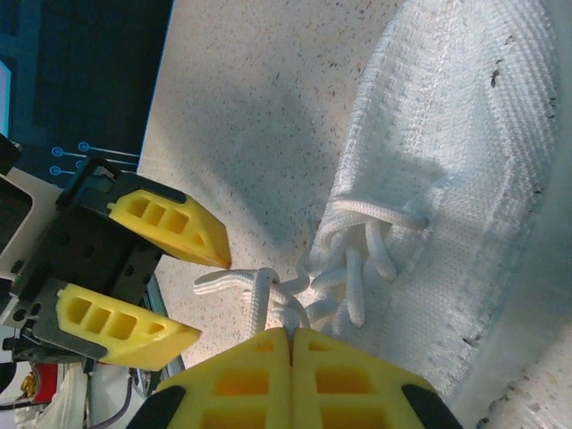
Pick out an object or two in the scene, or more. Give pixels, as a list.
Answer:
- lace strand (259, 299)

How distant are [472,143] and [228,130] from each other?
0.251 m

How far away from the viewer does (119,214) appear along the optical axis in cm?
17.3

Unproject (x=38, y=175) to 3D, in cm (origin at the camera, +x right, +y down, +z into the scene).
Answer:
(-44.8, -7.7, 62.5)

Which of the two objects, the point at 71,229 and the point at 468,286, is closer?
the point at 468,286

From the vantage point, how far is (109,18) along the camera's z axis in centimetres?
56.2

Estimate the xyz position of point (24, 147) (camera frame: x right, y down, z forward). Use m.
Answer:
(-0.450, -0.120, 0.593)

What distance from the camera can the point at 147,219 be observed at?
6.82 inches

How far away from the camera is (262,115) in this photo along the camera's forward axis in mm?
276

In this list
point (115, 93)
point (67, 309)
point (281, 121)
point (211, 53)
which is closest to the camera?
point (67, 309)

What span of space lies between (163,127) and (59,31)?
0.232 m

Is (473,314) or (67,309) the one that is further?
(67,309)

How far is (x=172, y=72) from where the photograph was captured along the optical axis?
0.507 m

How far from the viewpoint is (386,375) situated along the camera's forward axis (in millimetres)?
66

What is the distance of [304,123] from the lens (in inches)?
8.98

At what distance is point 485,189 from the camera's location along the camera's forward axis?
10.2 centimetres

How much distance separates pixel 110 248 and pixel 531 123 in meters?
0.201

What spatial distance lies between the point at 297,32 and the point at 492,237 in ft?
0.672
